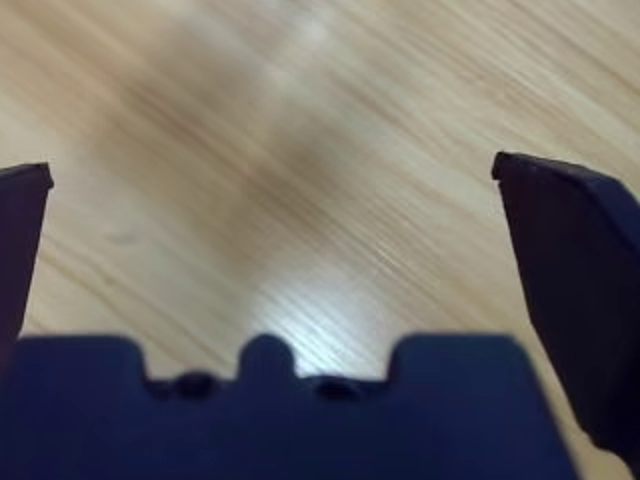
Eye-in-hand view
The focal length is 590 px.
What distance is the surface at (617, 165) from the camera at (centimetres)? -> Around 30.0 cm
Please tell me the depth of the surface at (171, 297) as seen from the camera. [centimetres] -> Around 27.2 cm
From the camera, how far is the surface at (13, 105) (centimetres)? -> Around 26.1 cm
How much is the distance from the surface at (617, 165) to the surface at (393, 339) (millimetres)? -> Around 138 mm
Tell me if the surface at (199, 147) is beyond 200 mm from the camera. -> Yes
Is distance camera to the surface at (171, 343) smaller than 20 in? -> Yes
